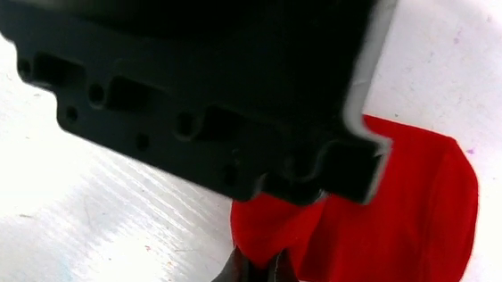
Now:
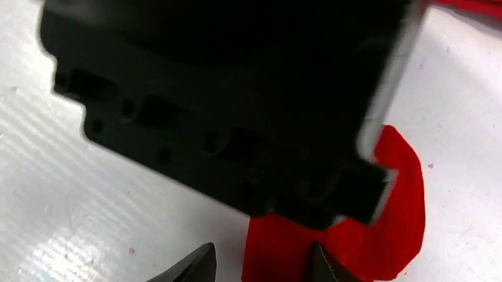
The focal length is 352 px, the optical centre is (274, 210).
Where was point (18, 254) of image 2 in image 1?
[43, 252]
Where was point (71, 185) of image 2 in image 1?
[90, 184]
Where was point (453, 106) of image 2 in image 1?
[497, 82]
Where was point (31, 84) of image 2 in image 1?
hidden
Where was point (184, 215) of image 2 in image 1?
[198, 212]
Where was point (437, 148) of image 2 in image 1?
[478, 131]
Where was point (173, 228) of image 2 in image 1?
[187, 225]
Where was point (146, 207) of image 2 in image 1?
[160, 204]
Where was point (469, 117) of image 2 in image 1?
out of view
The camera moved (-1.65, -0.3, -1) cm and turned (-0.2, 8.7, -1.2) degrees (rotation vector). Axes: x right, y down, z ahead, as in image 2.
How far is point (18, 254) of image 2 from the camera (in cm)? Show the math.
In image 1: (43, 252)
Lens distortion: small
Without the rotation = (43, 252) rotated by (0.2, -8.7, 1.2) degrees = (-44, 250)
Parallax in x = -44 − 18 = -62 px
Pixels from centre = -44 − 274 = -318 px
Depth = (focal length × move right − pixels from centre × move ahead) / parallax = (352 × (-1.65) − (-318) × (-1)) / (-62) = (-580.8 − 318) / (-62) = -898.8 / (-62) = 14.5 cm
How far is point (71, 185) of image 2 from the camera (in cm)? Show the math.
In image 1: (90, 184)
Lens distortion: small
Without the rotation = (90, 184) rotated by (0.2, -8.7, 1.2) degrees = (16, 175)
Parallax in x = 16 − 71 = -55 px
Pixels from centre = 16 − 274 = -258 px
Depth = (focal length × move right − pixels from centre × move ahead) / parallax = (352 × (-1.65) − (-258) × (-1)) / (-55) = (-580.8 − 258) / (-55) = -838.8 / (-55) = 15.3 cm
